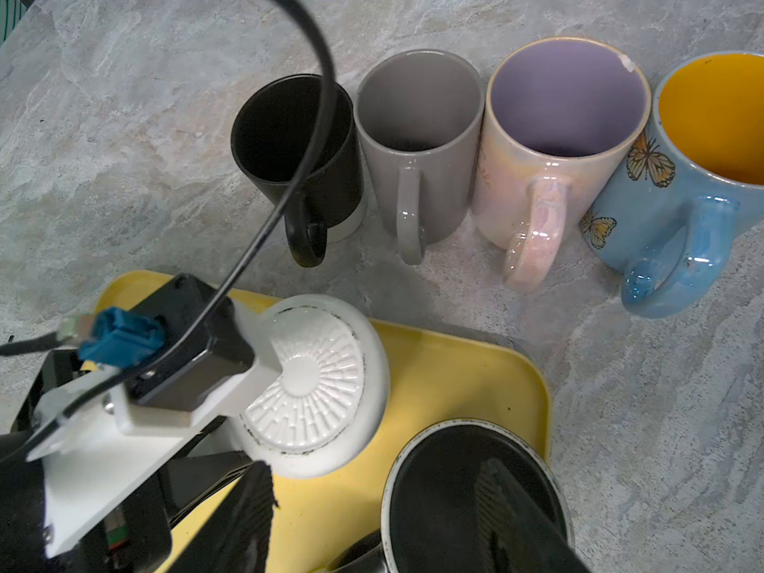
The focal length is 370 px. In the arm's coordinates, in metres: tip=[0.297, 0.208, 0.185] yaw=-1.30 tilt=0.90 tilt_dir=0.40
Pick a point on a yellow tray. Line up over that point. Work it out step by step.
Yellow tray: pixel (453, 377)
Where the gripper would land: (397, 465)
Error right in the image ~ 0.034 m
Error up in the image ~ 0.050 m
Image right, in the arm's axes = (cos(yaw), sin(yaw)) = (cos(-1.30), sin(-1.30)) = (0.267, -0.964)
Image up, in the arm's axes = (-sin(yaw), cos(yaw)) = (0.964, 0.267)
Move = error right * image right + error up * image up = 0.034 * (0.267, -0.964) + 0.050 * (0.964, 0.267) = (0.057, -0.019) m
Target = tip + move = (0.297, 0.208) + (0.057, -0.019) = (0.354, 0.189) m
Length of the move = sqrt(0.057**2 + (-0.019)**2) = 0.060 m
Already lined up (within 0.02 m)? 0.060 >= 0.02, so no
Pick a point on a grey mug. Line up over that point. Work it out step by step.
Grey mug: pixel (420, 93)
Where the gripper would land: (397, 465)
Error right in the image ~ 0.023 m
Error up in the image ~ 0.219 m
Image right, in the arm's axes = (cos(yaw), sin(yaw)) = (cos(-1.30), sin(-1.30)) = (0.267, -0.964)
Image up, in the arm's axes = (-sin(yaw), cos(yaw)) = (0.964, 0.267)
Move = error right * image right + error up * image up = 0.023 * (0.267, -0.964) + 0.219 * (0.964, 0.267) = (0.217, 0.036) m
Target = tip + move = (0.297, 0.208) + (0.217, 0.036) = (0.514, 0.244) m
Length of the move = sqrt(0.217**2 + 0.036**2) = 0.220 m
Already lined up (within 0.02 m)? 0.220 >= 0.02, so no
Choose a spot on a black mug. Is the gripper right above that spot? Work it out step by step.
Black mug: pixel (272, 128)
Where the gripper would land: (397, 465)
Error right in the image ~ -0.090 m
Error up in the image ~ 0.218 m
Image right, in the arm's axes = (cos(yaw), sin(yaw)) = (cos(-1.30), sin(-1.30)) = (0.267, -0.964)
Image up, in the arm's axes = (-sin(yaw), cos(yaw)) = (0.964, 0.267)
Move = error right * image right + error up * image up = -0.090 * (0.267, -0.964) + 0.218 * (0.964, 0.267) = (0.186, 0.145) m
Target = tip + move = (0.297, 0.208) + (0.186, 0.145) = (0.483, 0.353) m
Length of the move = sqrt(0.186**2 + 0.145**2) = 0.236 m
Lined up (within 0.02 m)? 0.236 >= 0.02, so no
